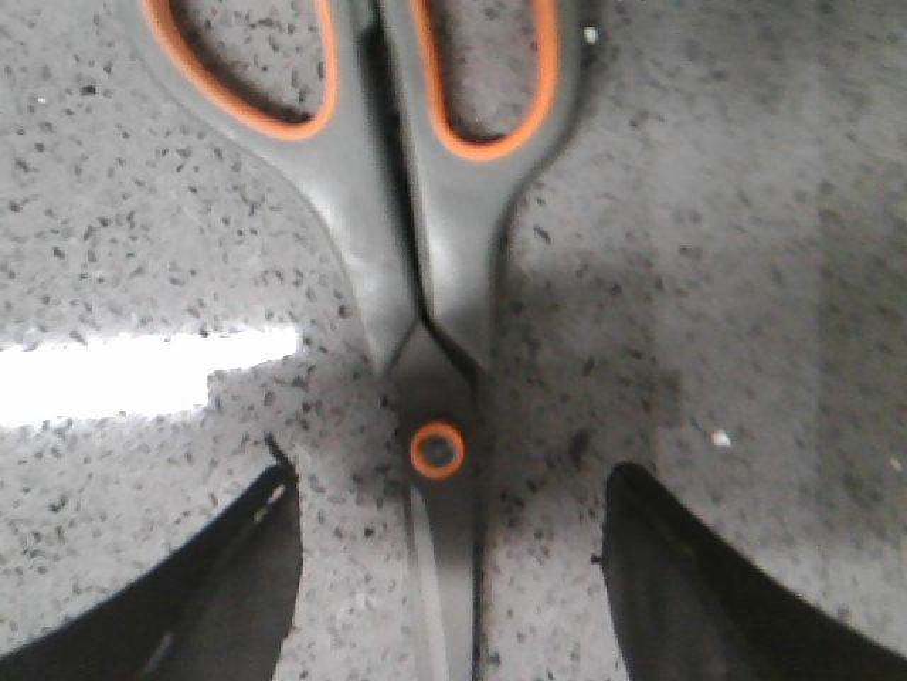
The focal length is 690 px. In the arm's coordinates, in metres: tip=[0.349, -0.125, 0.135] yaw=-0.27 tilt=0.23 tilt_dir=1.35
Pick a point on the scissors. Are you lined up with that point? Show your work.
Scissors: pixel (414, 233)
Where the gripper would land: (462, 475)
Error right in the image ≈ -0.008 m
Error up in the image ≈ 0.048 m
Image right, in the arm's axes = (cos(yaw), sin(yaw)) = (cos(-0.27), sin(-0.27)) = (0.964, -0.267)
Image up, in the arm's axes = (-sin(yaw), cos(yaw)) = (0.267, 0.964)
Move = error right × image right + error up × image up = -0.008 × (0.964, -0.267) + 0.048 × (0.267, 0.964) = (0.005, 0.048) m
Goal = tip + move = (0.349, -0.125) + (0.005, 0.048) = (0.354, -0.077) m
Distance to move = √(0.005² + 0.048²) = 0.048 m
Lined up (within 0.02 m)? 0.048 ≥ 0.02, so no
